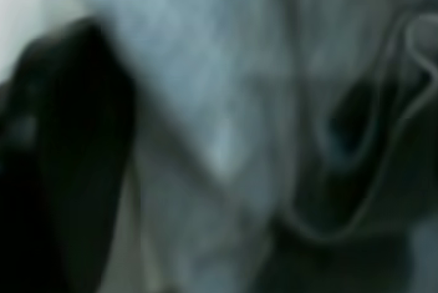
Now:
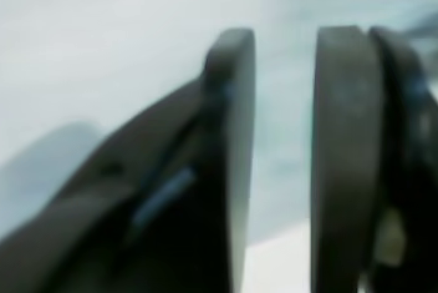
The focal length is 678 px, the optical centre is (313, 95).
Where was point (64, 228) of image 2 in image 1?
on the gripper
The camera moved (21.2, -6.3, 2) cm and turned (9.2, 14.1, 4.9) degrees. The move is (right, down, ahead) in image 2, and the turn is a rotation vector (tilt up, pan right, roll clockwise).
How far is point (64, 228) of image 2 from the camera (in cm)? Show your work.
In image 1: it moves with the camera, so can't triangulate
Estimated depth ≈ 7.3 cm
